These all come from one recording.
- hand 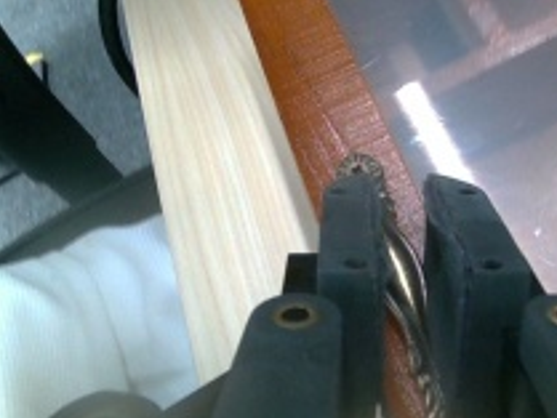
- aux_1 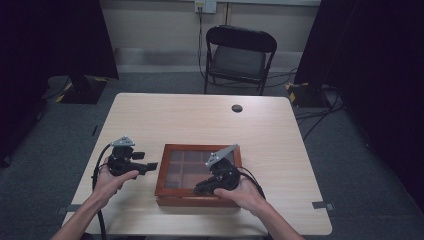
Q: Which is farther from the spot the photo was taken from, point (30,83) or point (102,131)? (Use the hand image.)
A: point (102,131)
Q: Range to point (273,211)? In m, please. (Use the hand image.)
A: 0.236 m
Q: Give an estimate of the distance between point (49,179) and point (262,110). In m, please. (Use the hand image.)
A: 0.309 m
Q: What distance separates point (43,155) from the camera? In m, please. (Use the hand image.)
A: 0.482 m
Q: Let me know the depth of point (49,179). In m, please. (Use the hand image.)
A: 0.509 m
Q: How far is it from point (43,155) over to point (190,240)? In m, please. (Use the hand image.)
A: 0.282 m
